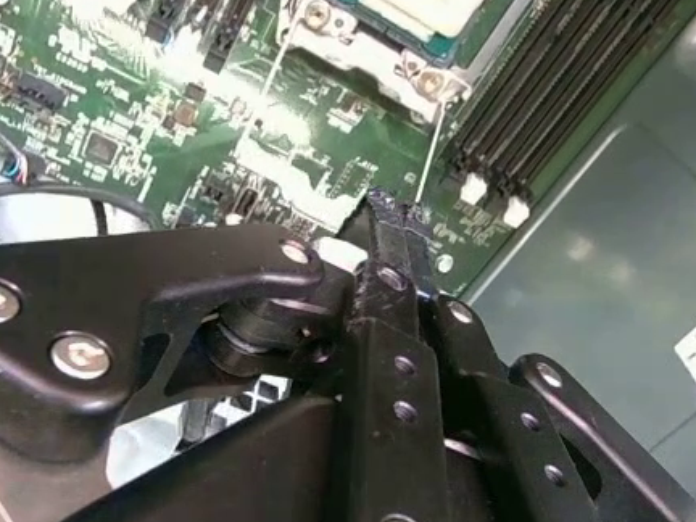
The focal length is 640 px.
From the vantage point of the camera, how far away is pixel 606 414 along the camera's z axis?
0.375 feet

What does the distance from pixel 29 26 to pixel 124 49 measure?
0.033 m

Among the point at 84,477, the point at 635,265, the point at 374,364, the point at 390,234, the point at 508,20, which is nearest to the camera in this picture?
the point at 84,477

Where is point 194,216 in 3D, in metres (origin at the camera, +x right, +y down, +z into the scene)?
(-0.064, -0.018, 0.264)

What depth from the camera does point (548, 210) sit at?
10.12 inches

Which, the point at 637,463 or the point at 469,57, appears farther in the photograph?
the point at 469,57

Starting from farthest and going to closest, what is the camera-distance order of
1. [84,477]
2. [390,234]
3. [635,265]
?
1. [635,265]
2. [390,234]
3. [84,477]

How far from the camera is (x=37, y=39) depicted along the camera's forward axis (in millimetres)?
224

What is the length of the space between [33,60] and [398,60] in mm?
131

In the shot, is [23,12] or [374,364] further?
[23,12]

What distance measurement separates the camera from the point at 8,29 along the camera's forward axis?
0.222 m

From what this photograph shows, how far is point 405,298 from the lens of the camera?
0.391 ft

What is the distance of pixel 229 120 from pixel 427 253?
0.125m

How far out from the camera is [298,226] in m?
0.268

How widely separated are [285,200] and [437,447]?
192mm

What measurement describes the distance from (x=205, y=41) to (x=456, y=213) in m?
0.119

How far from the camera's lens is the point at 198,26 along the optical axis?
21.4 cm

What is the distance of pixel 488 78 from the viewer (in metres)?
0.234

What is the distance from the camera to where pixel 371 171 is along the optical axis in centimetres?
25.5

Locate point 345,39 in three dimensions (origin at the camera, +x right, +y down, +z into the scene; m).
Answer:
(-0.001, -0.076, 0.219)

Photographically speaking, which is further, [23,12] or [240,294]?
[23,12]

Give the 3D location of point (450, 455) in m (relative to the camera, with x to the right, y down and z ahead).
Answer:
(0.014, 0.027, 0.089)

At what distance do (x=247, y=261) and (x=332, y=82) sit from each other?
0.481ft
